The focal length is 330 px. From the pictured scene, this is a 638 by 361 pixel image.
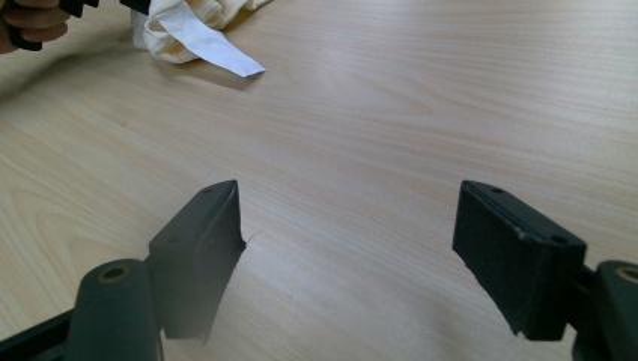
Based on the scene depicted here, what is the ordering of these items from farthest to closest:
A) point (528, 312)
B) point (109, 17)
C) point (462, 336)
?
point (109, 17) > point (462, 336) > point (528, 312)

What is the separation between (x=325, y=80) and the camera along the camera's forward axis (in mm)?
233

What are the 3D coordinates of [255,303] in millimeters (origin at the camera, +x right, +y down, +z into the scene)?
(-28, 54, 143)

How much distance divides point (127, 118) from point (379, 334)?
23.9 cm

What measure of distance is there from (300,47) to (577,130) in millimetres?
197

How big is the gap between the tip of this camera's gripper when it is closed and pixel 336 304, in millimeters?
51

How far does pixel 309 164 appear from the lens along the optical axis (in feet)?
0.61

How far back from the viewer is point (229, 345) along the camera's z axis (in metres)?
0.13

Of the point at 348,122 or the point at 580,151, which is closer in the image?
the point at 580,151

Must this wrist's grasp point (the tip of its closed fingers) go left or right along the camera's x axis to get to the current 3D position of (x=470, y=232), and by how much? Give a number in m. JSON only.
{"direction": "right", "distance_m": 0.032}

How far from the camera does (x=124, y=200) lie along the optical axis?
0.20 meters

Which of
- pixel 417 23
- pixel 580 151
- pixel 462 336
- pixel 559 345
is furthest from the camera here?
pixel 417 23

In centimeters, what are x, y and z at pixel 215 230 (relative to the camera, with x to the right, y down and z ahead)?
(-2.4, 1.2, 7.7)

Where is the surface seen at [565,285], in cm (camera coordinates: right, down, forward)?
(4.9, 2.1, 6.4)

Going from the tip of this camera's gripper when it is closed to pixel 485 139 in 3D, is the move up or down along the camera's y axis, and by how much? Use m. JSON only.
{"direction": "up", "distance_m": 0.028}

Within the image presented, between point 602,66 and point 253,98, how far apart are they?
0.22 m

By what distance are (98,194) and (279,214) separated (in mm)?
124

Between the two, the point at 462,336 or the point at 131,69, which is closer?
the point at 462,336

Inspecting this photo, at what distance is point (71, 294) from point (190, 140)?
10.8cm

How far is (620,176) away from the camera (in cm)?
14.7

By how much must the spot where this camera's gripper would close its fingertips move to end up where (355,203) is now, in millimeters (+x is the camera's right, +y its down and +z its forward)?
(10, 5, 53)

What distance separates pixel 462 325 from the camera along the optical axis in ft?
0.40

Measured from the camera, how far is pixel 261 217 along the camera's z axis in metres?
0.17

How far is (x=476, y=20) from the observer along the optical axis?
9.58 inches

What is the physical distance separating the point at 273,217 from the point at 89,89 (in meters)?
0.24

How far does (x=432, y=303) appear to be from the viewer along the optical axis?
0.13 m

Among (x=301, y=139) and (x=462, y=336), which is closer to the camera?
(x=462, y=336)
